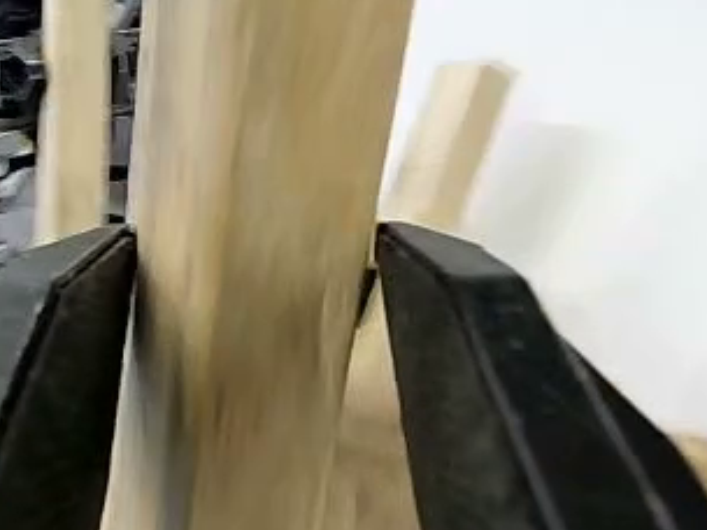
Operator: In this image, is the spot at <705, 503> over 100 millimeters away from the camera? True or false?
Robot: False.
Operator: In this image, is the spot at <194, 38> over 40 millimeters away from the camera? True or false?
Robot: True.
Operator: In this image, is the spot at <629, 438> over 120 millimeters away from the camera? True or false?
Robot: False.
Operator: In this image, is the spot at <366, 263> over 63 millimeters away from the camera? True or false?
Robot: True.
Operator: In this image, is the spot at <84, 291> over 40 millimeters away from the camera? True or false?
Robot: True.
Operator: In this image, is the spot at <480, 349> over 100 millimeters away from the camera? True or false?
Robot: False.
